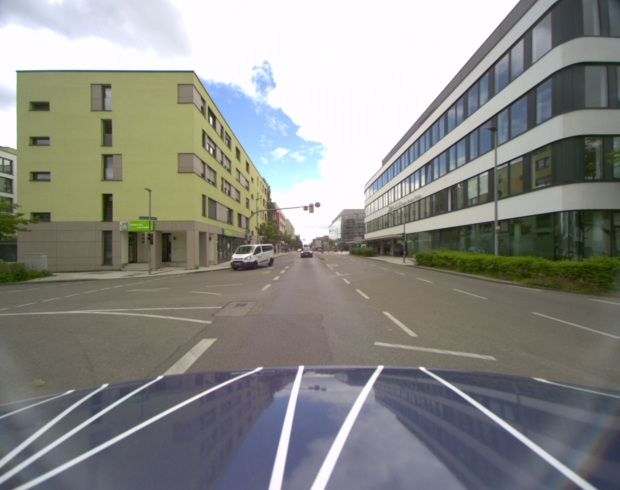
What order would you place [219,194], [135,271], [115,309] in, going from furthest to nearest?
1. [219,194]
2. [135,271]
3. [115,309]

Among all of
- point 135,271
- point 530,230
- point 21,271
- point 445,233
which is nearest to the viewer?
point 21,271

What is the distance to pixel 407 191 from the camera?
3474 cm

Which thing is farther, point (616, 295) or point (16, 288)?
point (16, 288)

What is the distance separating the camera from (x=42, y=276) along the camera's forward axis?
1454 centimetres

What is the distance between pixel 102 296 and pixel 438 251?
19873mm

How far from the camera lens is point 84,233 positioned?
1845 cm

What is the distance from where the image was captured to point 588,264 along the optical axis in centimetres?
899

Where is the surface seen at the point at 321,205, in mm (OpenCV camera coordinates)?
(1136, -3881, 23384)

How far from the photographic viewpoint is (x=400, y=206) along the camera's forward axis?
33559 millimetres

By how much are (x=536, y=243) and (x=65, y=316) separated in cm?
5310

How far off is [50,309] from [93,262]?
15.0 meters

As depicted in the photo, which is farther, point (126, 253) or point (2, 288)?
point (126, 253)

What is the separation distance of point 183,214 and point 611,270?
920 inches

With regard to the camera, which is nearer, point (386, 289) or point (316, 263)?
point (386, 289)

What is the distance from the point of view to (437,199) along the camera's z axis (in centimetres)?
2661

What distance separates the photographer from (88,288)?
37.0 ft

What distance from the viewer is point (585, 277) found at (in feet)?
29.0

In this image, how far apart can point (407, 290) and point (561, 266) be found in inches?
247

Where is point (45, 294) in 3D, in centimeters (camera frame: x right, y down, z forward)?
(-1121, 211, 954)

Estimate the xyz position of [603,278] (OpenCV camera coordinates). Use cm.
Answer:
(1024, 117, 853)

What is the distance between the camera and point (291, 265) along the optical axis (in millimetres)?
21371

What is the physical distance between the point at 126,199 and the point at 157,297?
14904 millimetres
